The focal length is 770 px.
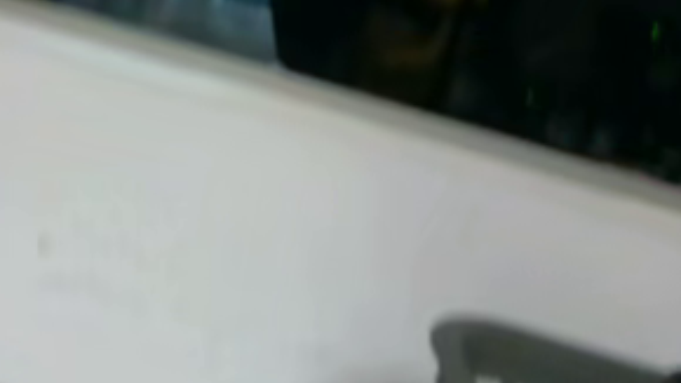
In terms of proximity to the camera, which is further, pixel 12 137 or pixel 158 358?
pixel 158 358

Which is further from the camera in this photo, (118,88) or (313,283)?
(313,283)

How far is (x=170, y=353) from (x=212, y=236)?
12.5 centimetres

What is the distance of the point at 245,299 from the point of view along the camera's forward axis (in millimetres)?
701

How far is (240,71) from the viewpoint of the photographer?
0.662 m

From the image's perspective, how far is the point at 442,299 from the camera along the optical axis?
0.707 m

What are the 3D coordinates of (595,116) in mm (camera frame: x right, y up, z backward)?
(218, 67, -721)

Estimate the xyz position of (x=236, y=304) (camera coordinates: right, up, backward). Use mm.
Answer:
(-98, -104, -702)

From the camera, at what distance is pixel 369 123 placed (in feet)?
2.192

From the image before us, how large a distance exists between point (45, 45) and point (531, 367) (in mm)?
465

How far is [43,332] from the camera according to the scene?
0.704 m

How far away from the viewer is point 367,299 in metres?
0.705

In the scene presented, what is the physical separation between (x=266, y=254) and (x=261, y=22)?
0.687 ft

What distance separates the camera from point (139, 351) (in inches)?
28.01

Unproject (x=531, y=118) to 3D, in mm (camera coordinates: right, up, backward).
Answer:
(165, 65, -718)

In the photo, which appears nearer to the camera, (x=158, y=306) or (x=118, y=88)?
(x=118, y=88)

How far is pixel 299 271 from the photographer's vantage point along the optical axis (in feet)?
2.284

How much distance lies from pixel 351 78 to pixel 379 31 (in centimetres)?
4.8

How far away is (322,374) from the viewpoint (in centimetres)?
72.2

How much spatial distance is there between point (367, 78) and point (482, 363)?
0.272 metres

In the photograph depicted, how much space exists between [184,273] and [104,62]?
0.205 m
